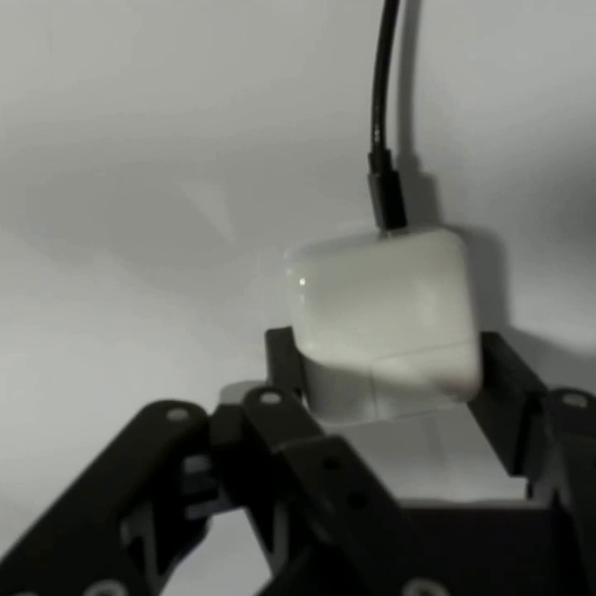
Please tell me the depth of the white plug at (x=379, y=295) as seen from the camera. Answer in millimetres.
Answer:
Along the camera's viewing axis, the white plug at (x=379, y=295) is 151 mm out.
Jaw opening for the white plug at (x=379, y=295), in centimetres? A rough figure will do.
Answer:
The physical width of the white plug at (x=379, y=295) comes out to 4 cm.
